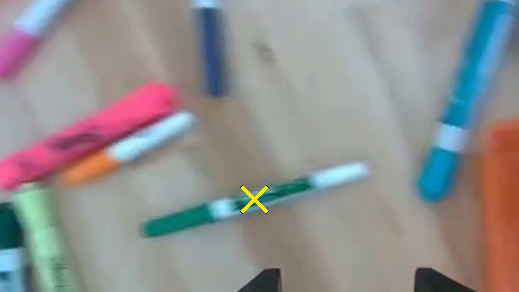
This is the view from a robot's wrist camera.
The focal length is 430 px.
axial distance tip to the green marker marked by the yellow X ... 135 mm
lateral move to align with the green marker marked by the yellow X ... 41 mm left
